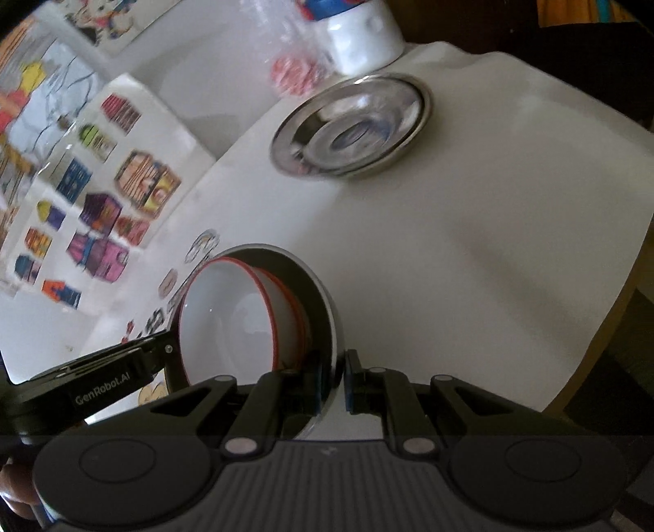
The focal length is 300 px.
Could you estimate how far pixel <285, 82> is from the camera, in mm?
~356 mm
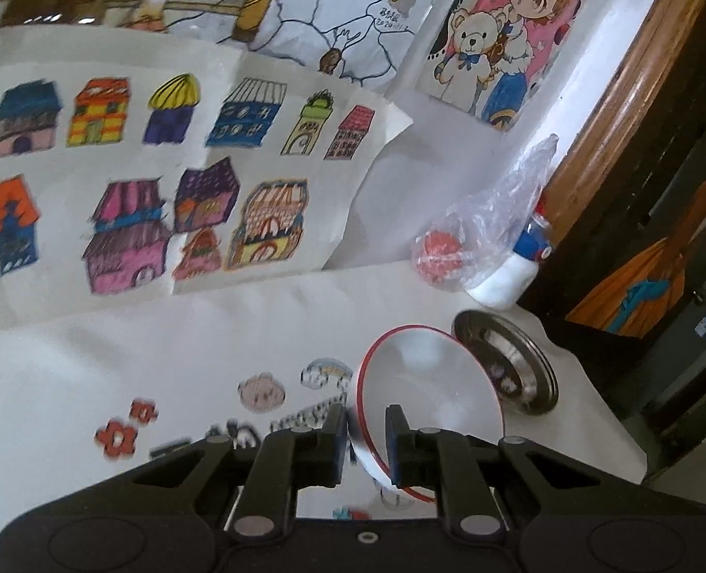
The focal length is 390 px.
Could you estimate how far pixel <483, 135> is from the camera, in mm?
~499 mm
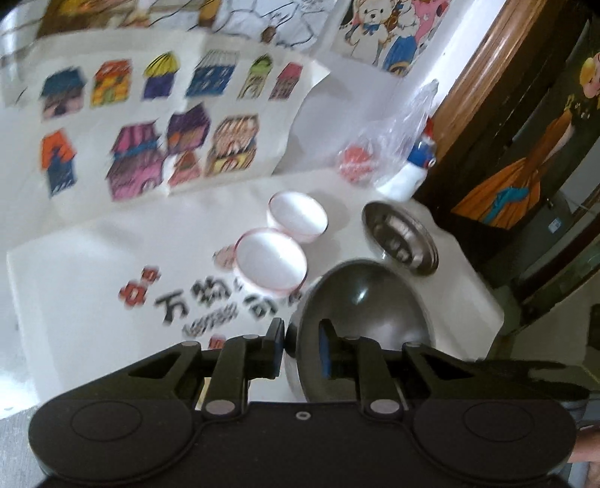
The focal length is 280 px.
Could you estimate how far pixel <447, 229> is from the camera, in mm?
~1012 mm
